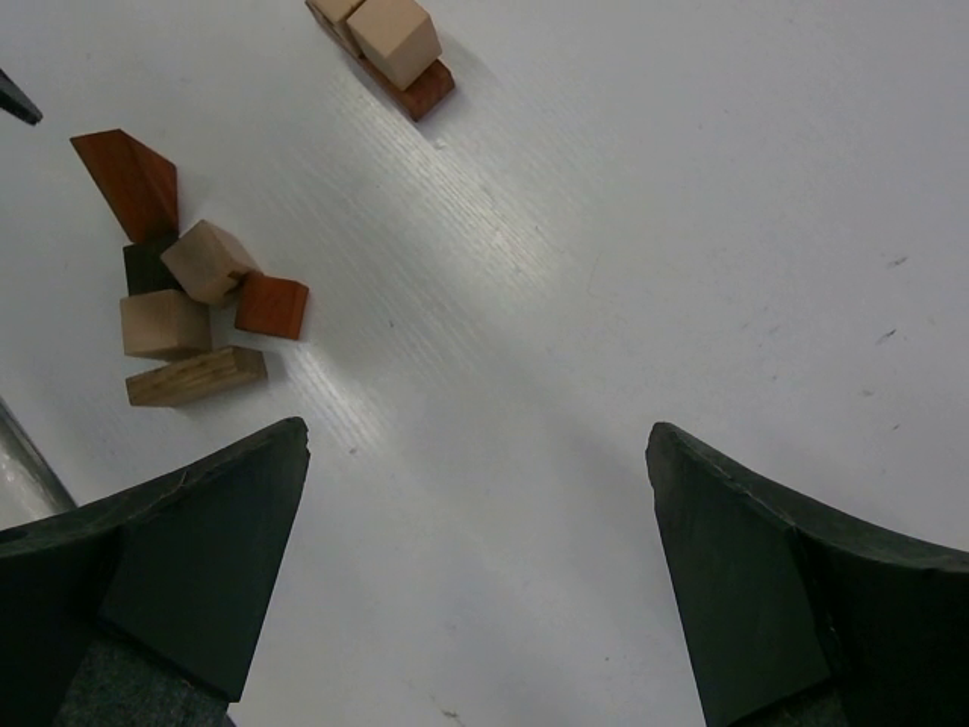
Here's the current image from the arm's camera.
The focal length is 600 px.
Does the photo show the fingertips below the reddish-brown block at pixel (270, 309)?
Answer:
Yes.
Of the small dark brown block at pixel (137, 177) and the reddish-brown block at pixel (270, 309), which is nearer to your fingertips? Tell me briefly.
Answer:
closer: the reddish-brown block
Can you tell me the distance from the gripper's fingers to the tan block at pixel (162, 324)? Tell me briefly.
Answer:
Around 0.218 m to the tan block at pixel (162, 324).
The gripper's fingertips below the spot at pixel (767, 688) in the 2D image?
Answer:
No.
